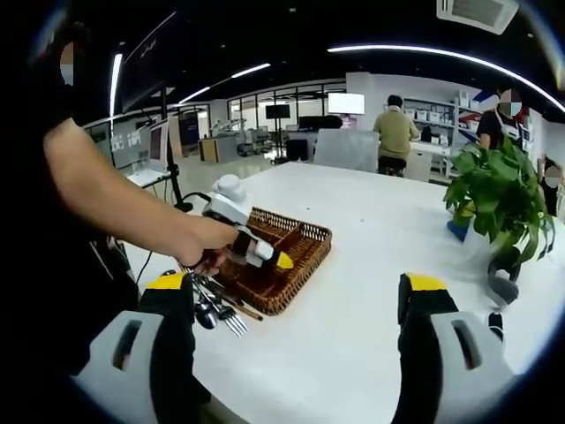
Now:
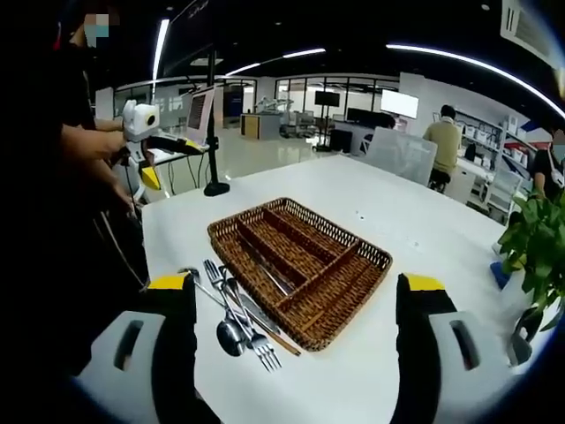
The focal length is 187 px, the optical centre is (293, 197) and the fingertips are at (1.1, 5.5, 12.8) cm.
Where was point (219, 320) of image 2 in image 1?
[195, 303]
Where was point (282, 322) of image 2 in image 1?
[245, 296]
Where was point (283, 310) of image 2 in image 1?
[245, 287]
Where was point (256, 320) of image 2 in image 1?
[223, 298]
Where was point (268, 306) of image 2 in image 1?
[233, 286]
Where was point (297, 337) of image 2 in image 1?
[258, 306]
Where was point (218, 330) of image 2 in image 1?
[196, 311]
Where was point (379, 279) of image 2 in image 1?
[318, 248]
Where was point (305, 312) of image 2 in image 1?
[263, 285]
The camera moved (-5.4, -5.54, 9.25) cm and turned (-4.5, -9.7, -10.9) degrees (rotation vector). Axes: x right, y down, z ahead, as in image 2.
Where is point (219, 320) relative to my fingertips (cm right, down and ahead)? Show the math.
Same point in image 1: (195, 303)
Lens distortion: too large to triangulate
Depth by eye ≈ 25.0 cm
Right of the camera ≈ -12.6 cm
Down from the camera ≈ 21.1 cm
Offset = (right, down, depth) - fingertips = (-12.6, 21.1, 25.0) - (1.1, 5.5, 12.8) = (-13.7, 15.6, 12.2) cm
Would closing now pinch that exact spot? no
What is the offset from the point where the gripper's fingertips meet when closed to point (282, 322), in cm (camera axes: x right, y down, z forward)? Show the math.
Same point in image 1: (245, 296)
Lens distortion: too large to triangulate
Depth by eye ≈ 24.1 cm
Right of the camera ≈ -1.7 cm
Down from the camera ≈ 19.5 cm
Offset = (right, down, depth) - fingertips = (-1.7, 19.5, 24.1) - (1.1, 5.5, 12.8) = (-2.8, 14.0, 11.3) cm
Would closing now pinch that exact spot? no
